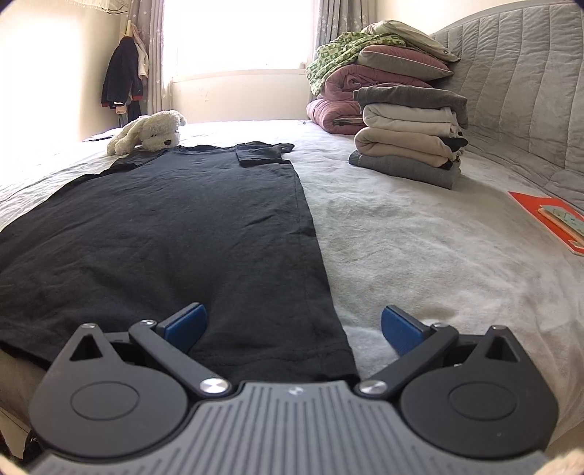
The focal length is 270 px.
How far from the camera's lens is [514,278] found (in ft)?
0.552

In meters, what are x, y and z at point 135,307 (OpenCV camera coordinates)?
(-0.097, 0.040, 0.143)

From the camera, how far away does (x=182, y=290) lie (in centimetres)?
16.0

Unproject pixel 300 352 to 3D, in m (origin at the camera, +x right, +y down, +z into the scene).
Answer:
(0.003, 0.052, 0.120)

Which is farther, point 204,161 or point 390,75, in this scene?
point 390,75

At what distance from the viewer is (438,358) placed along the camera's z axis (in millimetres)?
67

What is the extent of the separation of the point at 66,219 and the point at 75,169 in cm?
44.1

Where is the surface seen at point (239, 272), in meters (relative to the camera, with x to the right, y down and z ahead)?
(-0.036, 0.020, 0.180)

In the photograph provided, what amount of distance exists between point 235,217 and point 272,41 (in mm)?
2872

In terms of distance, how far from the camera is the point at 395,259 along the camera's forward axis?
201mm

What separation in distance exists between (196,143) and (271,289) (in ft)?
2.362

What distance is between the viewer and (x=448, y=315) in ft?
0.468

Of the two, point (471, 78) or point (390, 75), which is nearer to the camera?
point (471, 78)

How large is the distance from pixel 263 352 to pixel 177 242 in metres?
0.135

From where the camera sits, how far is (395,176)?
1.453 ft

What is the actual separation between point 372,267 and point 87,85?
9.542 ft

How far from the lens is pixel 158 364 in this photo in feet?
0.205

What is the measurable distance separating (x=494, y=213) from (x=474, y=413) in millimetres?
354

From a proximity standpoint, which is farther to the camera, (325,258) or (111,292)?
(325,258)

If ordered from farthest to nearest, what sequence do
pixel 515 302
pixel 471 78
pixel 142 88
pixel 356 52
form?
pixel 142 88, pixel 356 52, pixel 471 78, pixel 515 302

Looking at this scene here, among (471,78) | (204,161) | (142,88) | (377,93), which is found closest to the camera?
(377,93)

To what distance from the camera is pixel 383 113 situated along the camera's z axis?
441 mm

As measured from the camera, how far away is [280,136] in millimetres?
848
